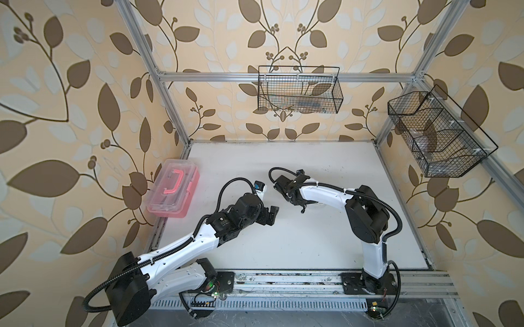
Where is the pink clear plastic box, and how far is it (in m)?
(173, 194), 0.883 m
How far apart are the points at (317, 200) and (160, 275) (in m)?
0.45
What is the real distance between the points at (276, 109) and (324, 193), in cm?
64.8
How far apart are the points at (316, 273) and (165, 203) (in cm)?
69.5
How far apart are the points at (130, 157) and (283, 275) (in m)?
0.75
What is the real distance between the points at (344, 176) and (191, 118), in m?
0.91
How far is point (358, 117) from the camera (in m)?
1.11
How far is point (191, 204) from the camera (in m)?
0.97
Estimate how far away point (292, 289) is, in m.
0.74
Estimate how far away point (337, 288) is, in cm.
74.5
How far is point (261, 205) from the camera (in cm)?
67.4
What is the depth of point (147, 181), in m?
0.90
